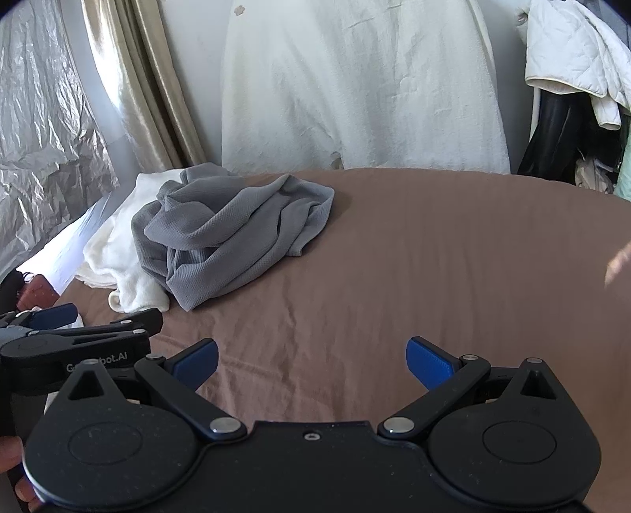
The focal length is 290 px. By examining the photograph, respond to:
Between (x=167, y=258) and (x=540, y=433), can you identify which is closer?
(x=540, y=433)

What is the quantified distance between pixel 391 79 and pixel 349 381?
710mm

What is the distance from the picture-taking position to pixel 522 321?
29.0 centimetres

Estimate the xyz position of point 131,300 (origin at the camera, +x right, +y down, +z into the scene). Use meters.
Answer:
(-0.257, 0.029, 0.379)

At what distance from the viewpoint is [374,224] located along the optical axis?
1.510ft

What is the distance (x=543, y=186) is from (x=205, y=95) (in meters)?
1.269

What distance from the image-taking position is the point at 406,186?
52.4cm

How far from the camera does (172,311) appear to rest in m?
0.406

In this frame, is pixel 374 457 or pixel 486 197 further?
pixel 486 197

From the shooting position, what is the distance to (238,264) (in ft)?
1.294

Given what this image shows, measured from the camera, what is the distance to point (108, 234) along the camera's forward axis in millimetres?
515

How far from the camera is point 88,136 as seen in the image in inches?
30.61

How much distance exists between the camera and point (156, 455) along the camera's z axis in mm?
45

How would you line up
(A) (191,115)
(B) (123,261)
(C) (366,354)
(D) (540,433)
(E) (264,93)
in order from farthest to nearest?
1. (A) (191,115)
2. (E) (264,93)
3. (B) (123,261)
4. (C) (366,354)
5. (D) (540,433)

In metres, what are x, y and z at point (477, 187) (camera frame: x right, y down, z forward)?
(0.320, -0.177, 0.489)

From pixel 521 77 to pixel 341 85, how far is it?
2.151ft

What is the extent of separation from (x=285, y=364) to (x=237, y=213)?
0.660 feet

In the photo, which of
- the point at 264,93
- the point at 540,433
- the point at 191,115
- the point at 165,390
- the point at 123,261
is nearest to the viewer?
the point at 540,433

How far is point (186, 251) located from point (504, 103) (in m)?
0.999

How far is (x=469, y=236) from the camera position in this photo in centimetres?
40.2

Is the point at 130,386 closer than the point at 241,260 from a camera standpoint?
Yes

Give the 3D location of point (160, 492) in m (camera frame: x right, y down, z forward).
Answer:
(-0.026, 0.037, 0.037)

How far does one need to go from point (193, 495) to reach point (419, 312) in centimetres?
33.0
